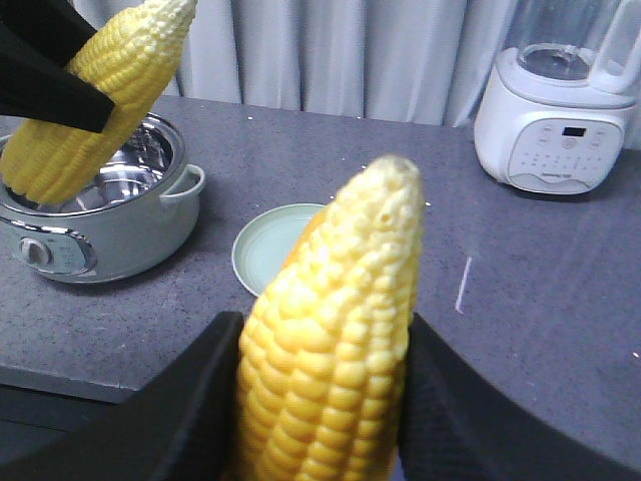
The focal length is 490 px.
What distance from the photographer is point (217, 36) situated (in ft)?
2.994

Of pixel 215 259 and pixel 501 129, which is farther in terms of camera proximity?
pixel 501 129

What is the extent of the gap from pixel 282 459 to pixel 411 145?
32.82 inches

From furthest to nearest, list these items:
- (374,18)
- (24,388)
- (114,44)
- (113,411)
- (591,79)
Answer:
(374,18), (591,79), (24,388), (114,44), (113,411)

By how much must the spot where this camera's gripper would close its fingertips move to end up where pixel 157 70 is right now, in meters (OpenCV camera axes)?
(-0.084, -0.108, 0.134)

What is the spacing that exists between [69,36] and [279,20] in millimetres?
656

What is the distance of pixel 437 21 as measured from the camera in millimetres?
825

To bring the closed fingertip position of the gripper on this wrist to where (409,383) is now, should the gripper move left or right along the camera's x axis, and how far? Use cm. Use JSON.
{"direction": "right", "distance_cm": 1.8}

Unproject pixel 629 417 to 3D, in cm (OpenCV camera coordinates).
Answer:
(32.2, 20.3, 52.0)

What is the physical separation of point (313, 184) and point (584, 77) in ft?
1.386

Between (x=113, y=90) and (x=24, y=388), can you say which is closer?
(x=113, y=90)

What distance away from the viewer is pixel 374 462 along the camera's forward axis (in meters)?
0.101

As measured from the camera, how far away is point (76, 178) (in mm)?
296

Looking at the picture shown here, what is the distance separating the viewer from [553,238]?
0.718 meters

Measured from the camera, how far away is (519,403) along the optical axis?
53.1 centimetres

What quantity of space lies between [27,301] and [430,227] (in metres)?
0.546

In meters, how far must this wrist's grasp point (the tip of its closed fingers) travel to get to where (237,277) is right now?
0.511

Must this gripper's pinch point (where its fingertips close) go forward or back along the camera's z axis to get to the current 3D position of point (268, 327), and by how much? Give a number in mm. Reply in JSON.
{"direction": "back", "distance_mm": 21}

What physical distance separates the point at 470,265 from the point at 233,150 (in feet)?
1.474

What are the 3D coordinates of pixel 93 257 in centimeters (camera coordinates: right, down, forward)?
(-26.6, 3.9, 58.1)

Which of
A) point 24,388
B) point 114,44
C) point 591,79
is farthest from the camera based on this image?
point 591,79

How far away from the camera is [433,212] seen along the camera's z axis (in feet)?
2.480

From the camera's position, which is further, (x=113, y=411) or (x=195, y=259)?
(x=195, y=259)

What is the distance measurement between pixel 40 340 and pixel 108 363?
9.3cm

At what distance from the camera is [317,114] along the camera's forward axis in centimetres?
97.3

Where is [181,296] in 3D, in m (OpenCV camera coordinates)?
(-0.177, 0.092, 0.628)

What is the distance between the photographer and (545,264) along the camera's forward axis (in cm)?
68.1
